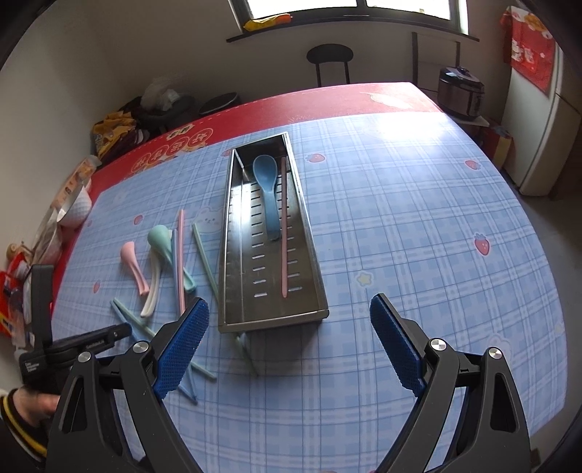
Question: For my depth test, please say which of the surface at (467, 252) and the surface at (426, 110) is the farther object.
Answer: surface at (426, 110)

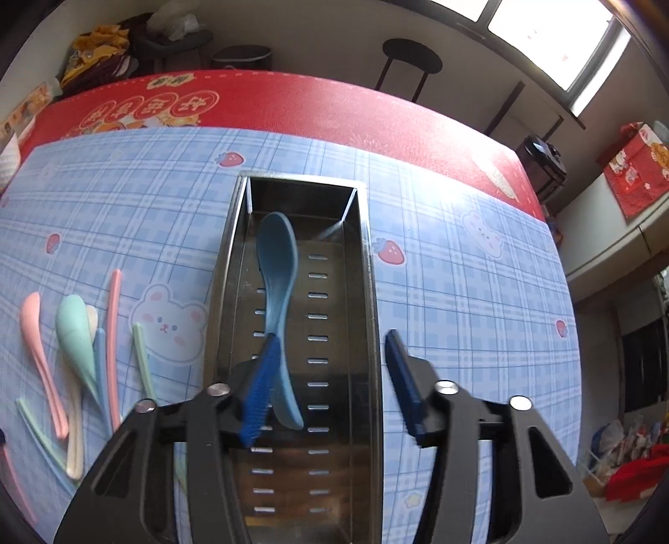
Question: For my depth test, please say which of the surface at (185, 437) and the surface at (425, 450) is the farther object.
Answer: surface at (425, 450)

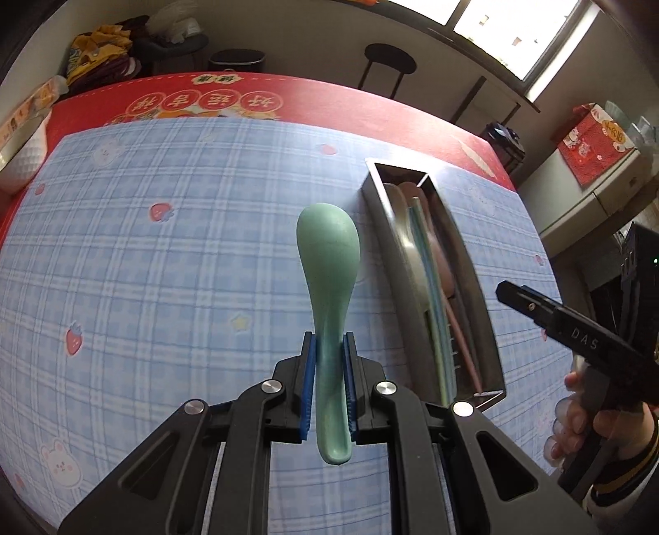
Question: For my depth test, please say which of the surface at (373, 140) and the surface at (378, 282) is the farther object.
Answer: surface at (373, 140)

